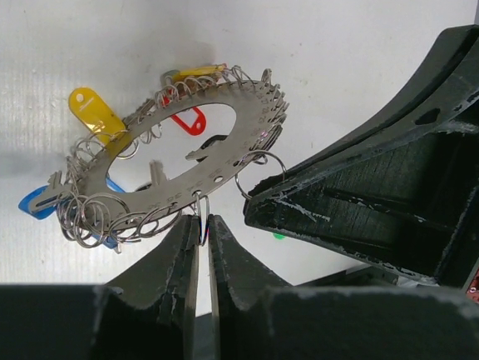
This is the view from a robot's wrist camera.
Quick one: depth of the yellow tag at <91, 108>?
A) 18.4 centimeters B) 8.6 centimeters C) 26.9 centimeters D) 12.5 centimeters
C)

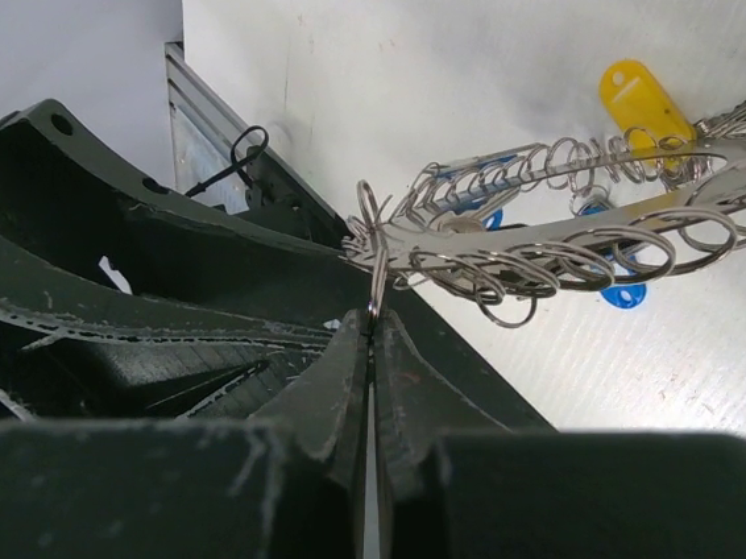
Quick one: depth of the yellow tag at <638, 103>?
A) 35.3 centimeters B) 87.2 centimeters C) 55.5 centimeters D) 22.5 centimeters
D)

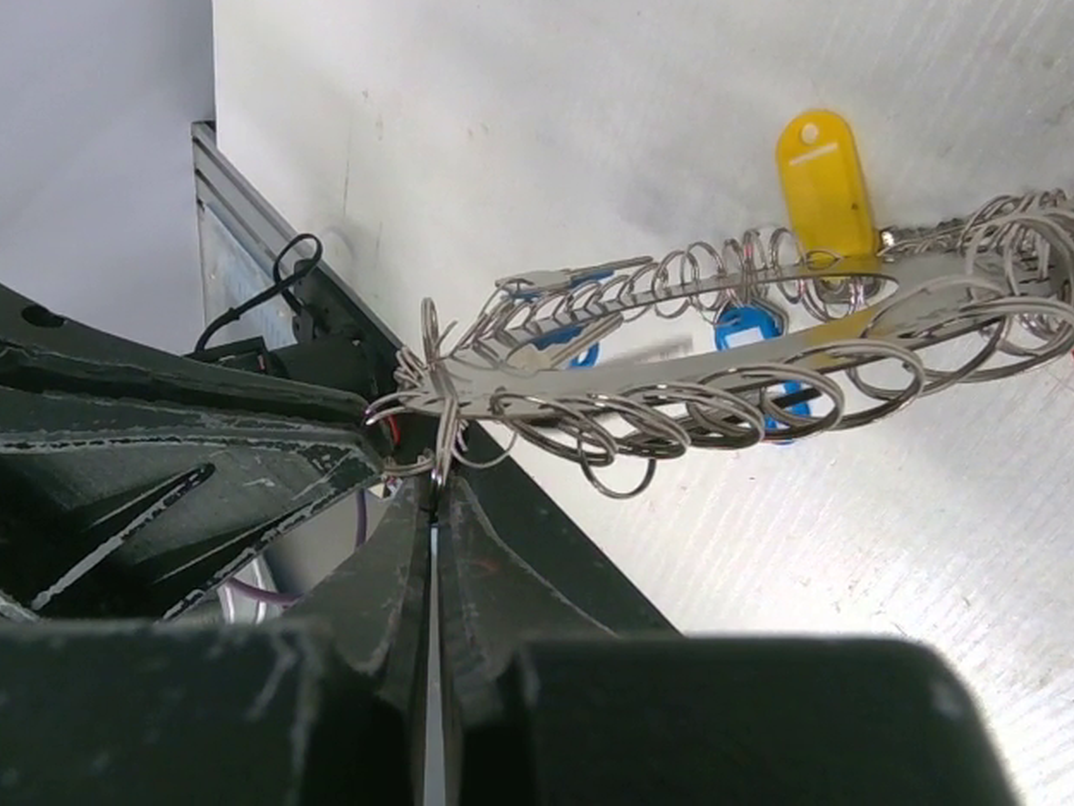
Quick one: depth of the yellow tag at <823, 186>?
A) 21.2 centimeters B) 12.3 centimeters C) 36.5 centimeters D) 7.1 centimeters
A)

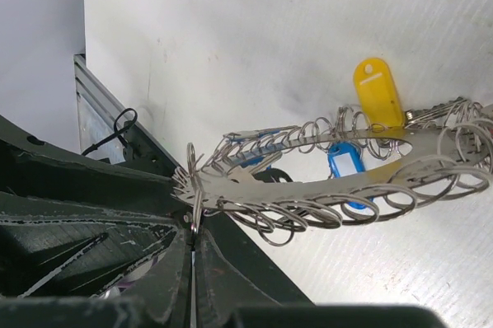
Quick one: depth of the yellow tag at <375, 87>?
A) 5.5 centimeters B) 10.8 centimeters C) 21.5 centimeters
C)

